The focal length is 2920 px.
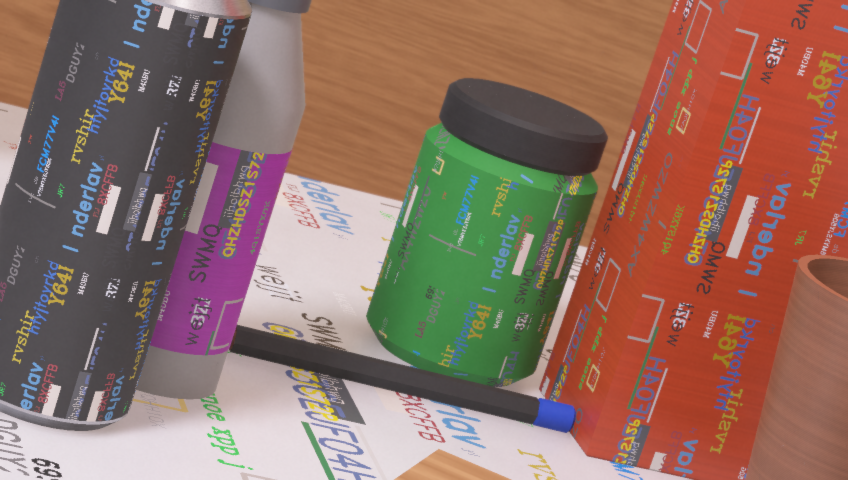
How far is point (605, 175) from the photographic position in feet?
12.030

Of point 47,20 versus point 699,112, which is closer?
point 699,112

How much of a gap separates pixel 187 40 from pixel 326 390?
181mm

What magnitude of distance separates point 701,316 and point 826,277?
0.054 m

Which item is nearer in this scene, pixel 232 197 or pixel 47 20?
pixel 232 197

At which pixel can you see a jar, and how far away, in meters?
(487, 233), 0.988 meters

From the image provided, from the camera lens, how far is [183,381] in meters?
0.899

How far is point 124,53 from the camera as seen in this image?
2.654 feet

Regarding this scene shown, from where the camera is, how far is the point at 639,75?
3.633 meters

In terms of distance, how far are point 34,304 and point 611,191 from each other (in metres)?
0.250

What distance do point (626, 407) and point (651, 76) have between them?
11.4 cm

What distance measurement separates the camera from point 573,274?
1198mm

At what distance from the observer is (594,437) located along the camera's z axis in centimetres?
97.2

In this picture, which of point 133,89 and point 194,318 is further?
point 194,318

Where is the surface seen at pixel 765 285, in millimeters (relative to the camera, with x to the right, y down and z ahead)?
(113, 15, 968)

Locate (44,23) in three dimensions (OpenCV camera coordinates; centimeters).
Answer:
(-48.3, -27.6, 372.2)

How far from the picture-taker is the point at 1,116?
3.779ft

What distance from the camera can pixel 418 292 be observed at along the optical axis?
99.9 centimetres
